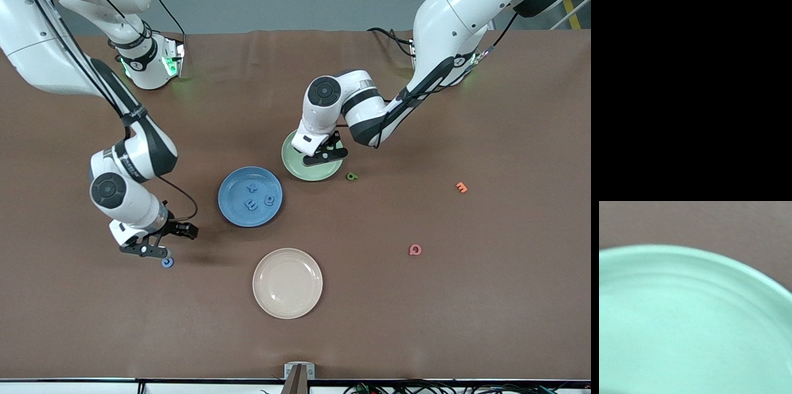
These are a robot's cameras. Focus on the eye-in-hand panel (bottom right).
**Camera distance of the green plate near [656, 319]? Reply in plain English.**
The green plate near [656, 319] has a depth from the camera of 19.3 cm.

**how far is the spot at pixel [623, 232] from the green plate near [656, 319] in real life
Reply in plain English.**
In the real scene, the green plate near [656, 319] and the spot at pixel [623, 232] are separated by 4.5 cm, point to point.

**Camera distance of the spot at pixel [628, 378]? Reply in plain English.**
The photo places the spot at pixel [628, 378] at a depth of 19.8 cm.

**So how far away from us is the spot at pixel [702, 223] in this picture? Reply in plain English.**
The camera's distance to the spot at pixel [702, 223] comes out to 19.1 cm.

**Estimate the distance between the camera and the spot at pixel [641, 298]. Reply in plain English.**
Looking through the camera, the spot at pixel [641, 298] is about 18.9 cm away.

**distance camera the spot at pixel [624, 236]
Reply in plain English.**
The camera sees the spot at pixel [624, 236] at a depth of 19.1 cm.

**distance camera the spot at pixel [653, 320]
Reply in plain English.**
The spot at pixel [653, 320] sits 19.3 cm from the camera.

